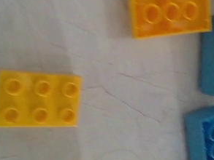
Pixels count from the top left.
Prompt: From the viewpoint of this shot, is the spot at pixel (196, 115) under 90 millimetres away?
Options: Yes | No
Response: No

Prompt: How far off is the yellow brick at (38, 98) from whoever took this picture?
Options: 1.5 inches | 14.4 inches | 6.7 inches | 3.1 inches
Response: 6.7 inches

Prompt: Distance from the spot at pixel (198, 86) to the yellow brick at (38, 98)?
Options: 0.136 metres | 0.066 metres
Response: 0.136 metres

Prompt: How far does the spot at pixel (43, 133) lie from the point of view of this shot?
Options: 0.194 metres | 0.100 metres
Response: 0.194 metres

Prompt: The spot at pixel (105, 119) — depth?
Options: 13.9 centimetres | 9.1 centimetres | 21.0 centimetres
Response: 21.0 centimetres

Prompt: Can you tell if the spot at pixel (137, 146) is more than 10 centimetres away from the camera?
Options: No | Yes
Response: Yes

